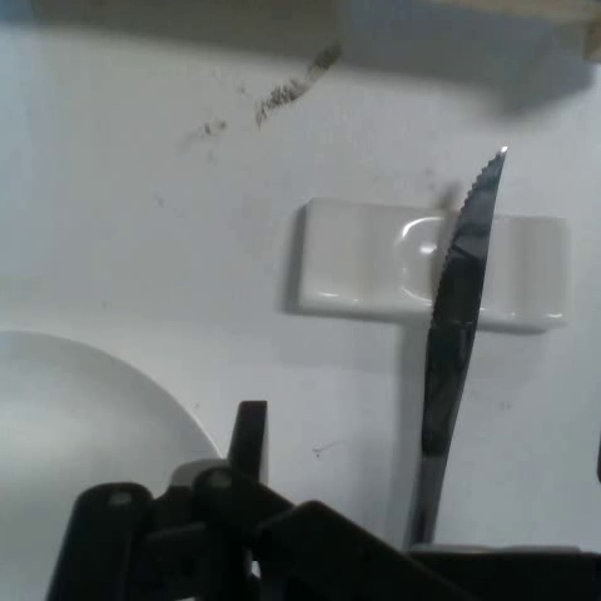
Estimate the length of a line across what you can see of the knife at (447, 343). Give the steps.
Actual size ≈ 1.7 cm
Endpoints: (428, 340), (470, 348)
Apparent size = √((470 - 428)² + (348 - 340)²) = 43 px
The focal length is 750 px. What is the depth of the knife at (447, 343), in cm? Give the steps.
Distance from the camera = focal length × actual size / apparent size = 750 × 1.7 / 43 = 29.7 cm
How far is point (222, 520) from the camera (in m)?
0.120
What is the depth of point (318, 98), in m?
0.308
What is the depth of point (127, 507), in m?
0.117
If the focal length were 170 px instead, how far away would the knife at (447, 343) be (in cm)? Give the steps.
Distance from the camera = focal length × actual size / apparent size = 170 × 1.7 / 43 = 6.7 cm
